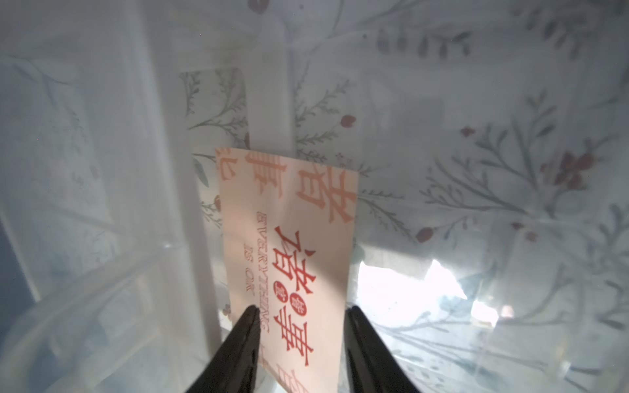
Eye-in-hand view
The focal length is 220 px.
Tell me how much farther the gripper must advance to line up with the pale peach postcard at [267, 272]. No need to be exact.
1 inch
